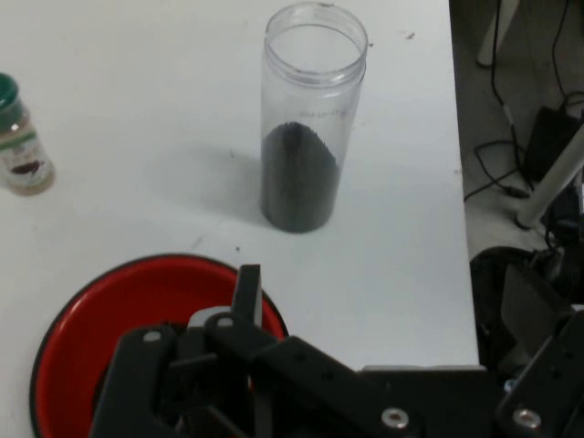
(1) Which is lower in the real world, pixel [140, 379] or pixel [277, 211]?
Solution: pixel [277, 211]
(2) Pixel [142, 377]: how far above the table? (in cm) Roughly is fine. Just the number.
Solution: 28
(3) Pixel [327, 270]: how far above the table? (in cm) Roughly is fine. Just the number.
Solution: 0
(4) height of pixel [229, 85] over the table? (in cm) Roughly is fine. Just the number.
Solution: 0
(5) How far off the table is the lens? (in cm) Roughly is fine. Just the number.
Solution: 40
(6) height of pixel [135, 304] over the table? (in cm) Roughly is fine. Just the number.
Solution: 3
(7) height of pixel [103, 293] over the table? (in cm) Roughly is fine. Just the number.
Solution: 5
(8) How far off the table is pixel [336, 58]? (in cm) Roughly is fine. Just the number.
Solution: 16
